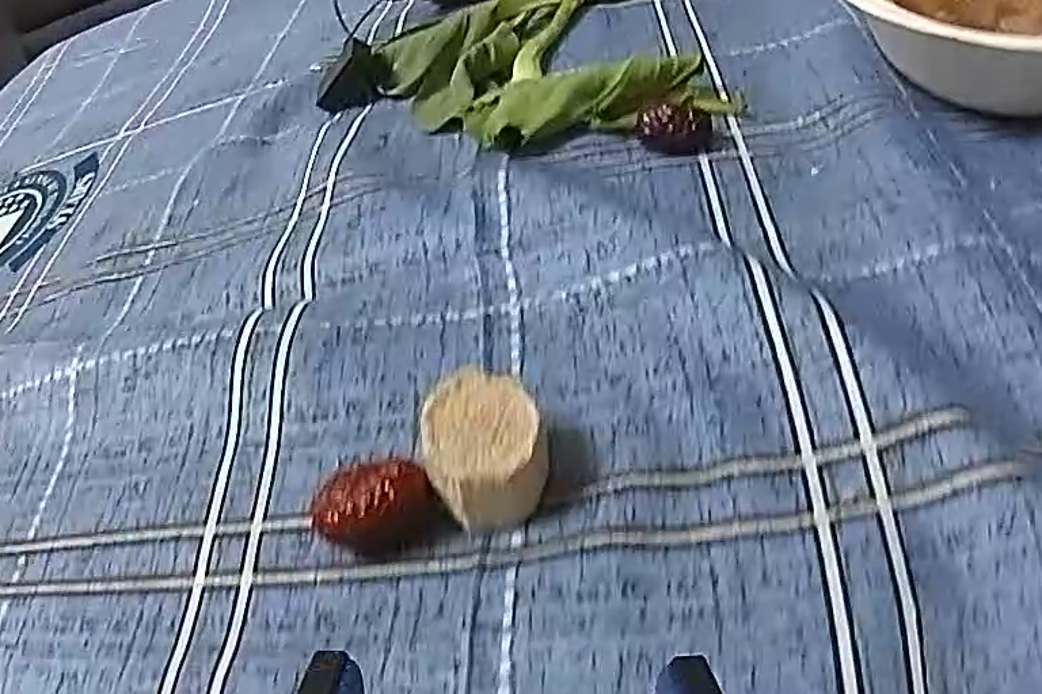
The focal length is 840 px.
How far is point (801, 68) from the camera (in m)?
0.291
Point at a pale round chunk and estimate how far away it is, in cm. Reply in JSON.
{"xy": [482, 437], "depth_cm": 18.7}
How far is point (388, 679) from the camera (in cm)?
17.5
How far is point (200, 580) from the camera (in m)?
0.204
